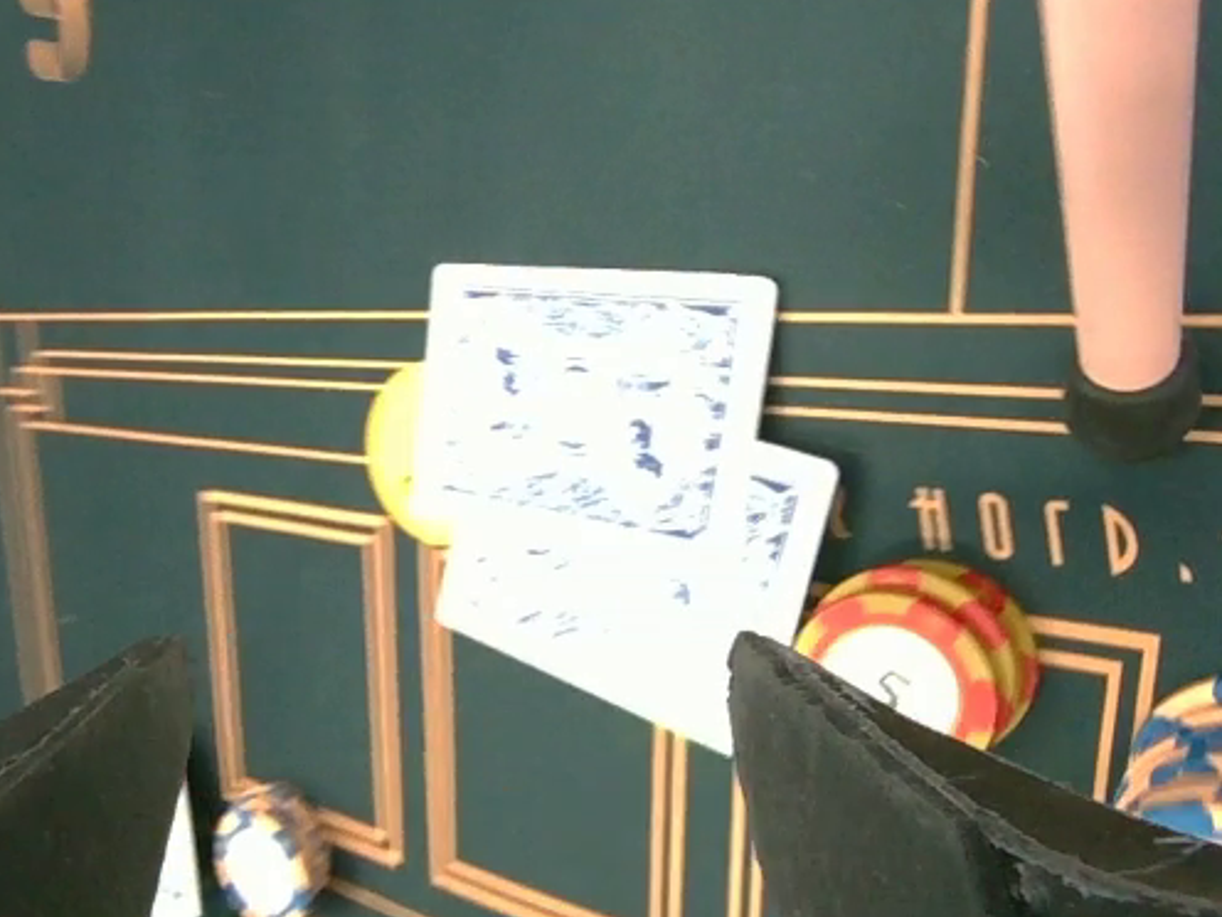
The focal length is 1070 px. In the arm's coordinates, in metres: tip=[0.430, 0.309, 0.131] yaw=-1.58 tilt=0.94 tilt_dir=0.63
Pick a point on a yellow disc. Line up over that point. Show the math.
Yellow disc: at (395, 410)
Where the gripper would land: (747, 614)
Offset right in the image ≈ -0.100 m
Offset up in the image ≈ 0.041 m
Image right, in the arm's axes = (cos(yaw), sin(yaw)) = (cos(-1.58), sin(-1.58)) = (-0.009, -1.000)
Image up, in the arm's axes = (-sin(yaw), cos(yaw)) = (1.000, -0.009)
Move = offset right * image right + offset up * image up = -0.100 * (-0.009, -1.000) + 0.041 * (1.000, -0.009) = (0.042, 0.100) m
Target = tip + move = (0.430, 0.309) + (0.042, 0.100) = (0.472, 0.409) m
Length of the move = sqrt(0.042^2 + 0.100^2) = 0.108 m
Lined up already (within 0.02 m)? 0.108 >= 0.02, so no
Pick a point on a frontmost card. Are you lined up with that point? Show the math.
Frontmost card: at (599, 366)
Where the gripper would land: (747, 614)
Offset right in the image ≈ -0.037 m
Offset up in the image ≈ 0.052 m
Image right, in the arm's axes = (cos(yaw), sin(yaw)) = (cos(-1.58), sin(-1.58)) = (-0.009, -1.000)
Image up, in the arm's axes = (-sin(yaw), cos(yaw)) = (1.000, -0.009)
Move = offset right * image right + offset up * image up = -0.037 * (-0.009, -1.000) + 0.052 * (1.000, -0.009) = (0.052, 0.037) m
Target = tip + move = (0.430, 0.309) + (0.052, 0.037) = (0.482, 0.346) m
Length of the move = sqrt(0.052^2 + 0.037^2) = 0.064 m
Lined up (within 0.02 m)? 0.064 >= 0.02, so no
